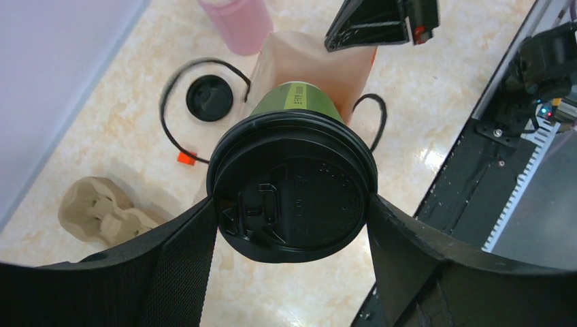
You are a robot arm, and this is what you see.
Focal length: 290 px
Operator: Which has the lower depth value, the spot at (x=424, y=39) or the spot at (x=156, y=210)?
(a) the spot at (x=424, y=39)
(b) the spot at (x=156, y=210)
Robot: a
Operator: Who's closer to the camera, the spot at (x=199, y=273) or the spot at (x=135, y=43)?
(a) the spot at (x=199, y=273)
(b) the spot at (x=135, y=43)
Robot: a
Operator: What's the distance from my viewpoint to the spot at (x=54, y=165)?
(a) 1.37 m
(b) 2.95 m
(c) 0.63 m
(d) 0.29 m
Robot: c
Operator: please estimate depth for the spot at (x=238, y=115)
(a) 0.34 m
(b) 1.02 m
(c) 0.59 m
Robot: c
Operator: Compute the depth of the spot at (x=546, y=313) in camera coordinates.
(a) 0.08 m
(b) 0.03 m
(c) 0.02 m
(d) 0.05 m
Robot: d
